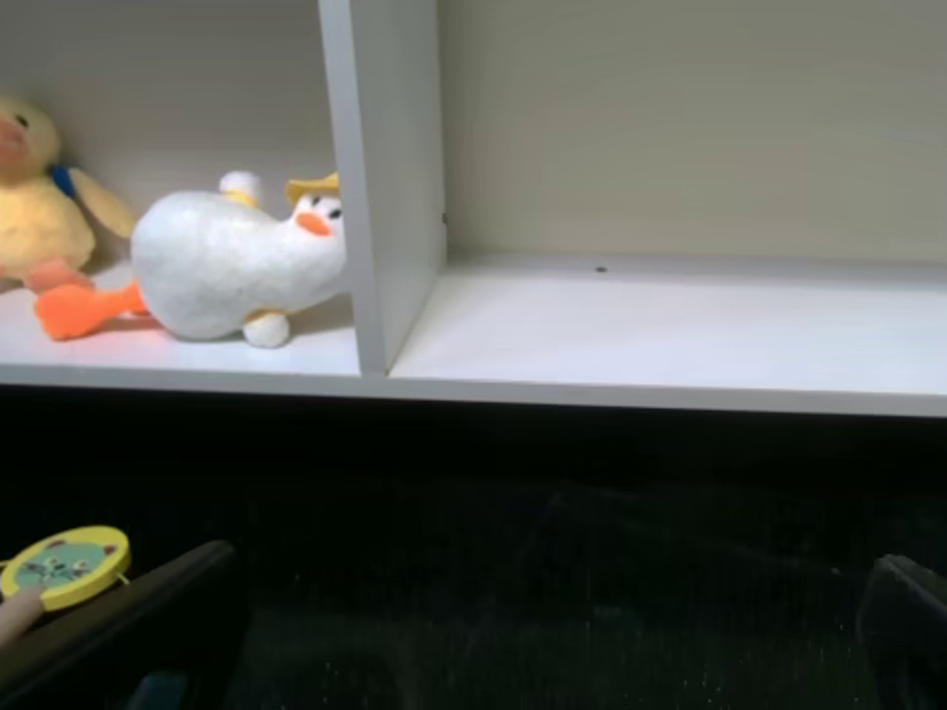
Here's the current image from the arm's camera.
claw tip to the yellow duck distance (cm): 42.9
